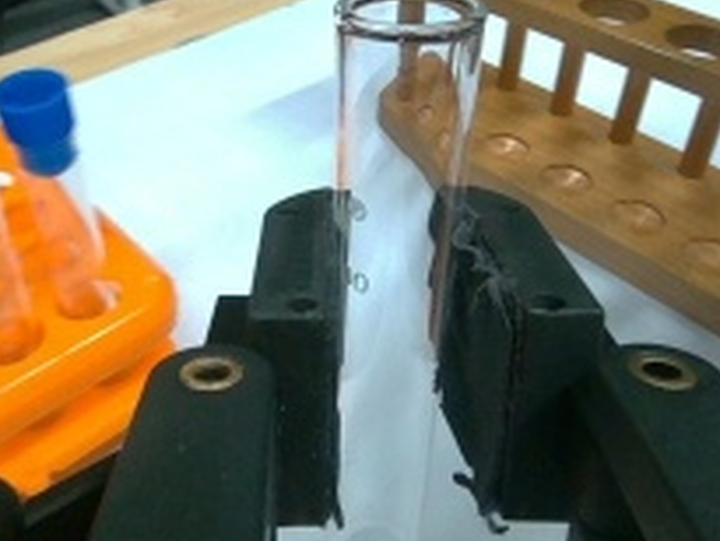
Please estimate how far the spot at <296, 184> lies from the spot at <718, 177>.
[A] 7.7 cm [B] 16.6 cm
[B]
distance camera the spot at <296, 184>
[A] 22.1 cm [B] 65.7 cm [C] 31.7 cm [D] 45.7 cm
[C]
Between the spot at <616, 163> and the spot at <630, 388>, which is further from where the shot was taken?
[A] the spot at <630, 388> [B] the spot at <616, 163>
[B]
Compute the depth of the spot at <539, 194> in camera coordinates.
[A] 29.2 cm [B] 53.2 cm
[A]
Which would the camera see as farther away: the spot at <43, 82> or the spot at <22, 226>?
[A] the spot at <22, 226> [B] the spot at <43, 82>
[A]
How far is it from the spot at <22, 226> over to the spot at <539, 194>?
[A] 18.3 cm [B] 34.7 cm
[A]
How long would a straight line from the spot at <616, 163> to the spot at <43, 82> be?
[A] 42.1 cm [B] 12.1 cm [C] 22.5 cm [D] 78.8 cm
[C]
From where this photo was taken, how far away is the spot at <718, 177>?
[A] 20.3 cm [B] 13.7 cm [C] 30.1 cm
[C]
